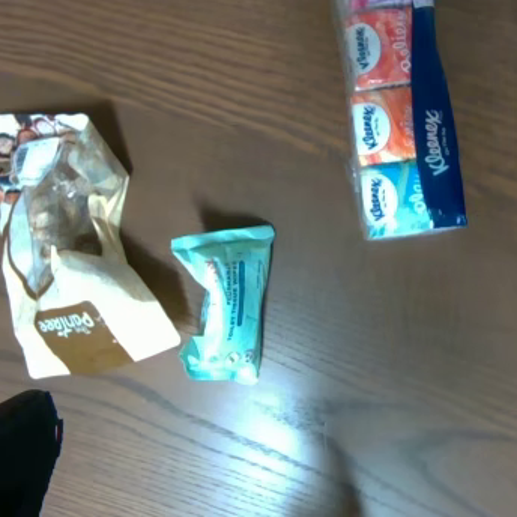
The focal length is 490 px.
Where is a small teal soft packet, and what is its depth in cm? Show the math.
Location: (223, 256)
Edges: (223, 230), (223, 379)
Size in pixels = 379 − 230 = 149 px
Physical size ≈ 11.7 cm
Depth = focal length × physical size / size in pixels = 490 × 11.7 / 149 = 38.5 cm
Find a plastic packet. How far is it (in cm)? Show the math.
Location: (408, 179)
Edges: (350, 108), (448, 96)
Size in pixels = √((448 − 350)² + (108 − 96)²) = 99 px
Physical size ≈ 7.0 cm
Depth = focal length × physical size / size in pixels = 490 × 7.0 / 99 = 34.6 cm
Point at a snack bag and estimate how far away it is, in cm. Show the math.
Location: (90, 320)
Edges: (26, 115), (107, 368)
Size in pixels = √((107 − 26)² + (368 − 115)²) = 266 px
Physical size ≈ 22.6 cm
Depth = focal length × physical size / size in pixels = 490 × 22.6 / 266 = 41.6 cm
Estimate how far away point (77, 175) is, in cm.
38.7
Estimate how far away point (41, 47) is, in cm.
42.7
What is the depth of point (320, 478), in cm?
41.5
